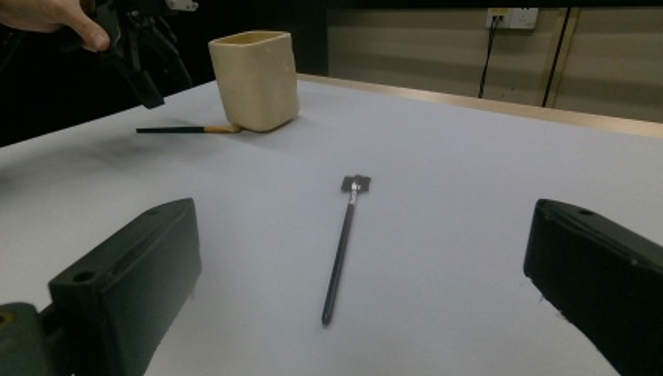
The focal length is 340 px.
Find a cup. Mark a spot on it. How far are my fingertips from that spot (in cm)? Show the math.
Where the fingertips would meet: pixel (357, 207), depth ≈ 11.2 cm
Cup: pixel (252, 54), depth ≈ 38.4 cm
Forward = object depth - fingertip depth = 38.4 - 11.2 = 27.2 cm
Right of the fingertips ≈ -9.8 cm
Down from the fingertips ≈ -15.7 cm
Total distance = sqrt(forward^2 + right^2 + down^2) = sqrt(27.2^2 + (-9.8)^2 + (-15.7)^2) = 32.9 cm
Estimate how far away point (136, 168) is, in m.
0.390
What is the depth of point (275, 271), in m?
0.238
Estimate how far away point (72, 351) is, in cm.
5.7
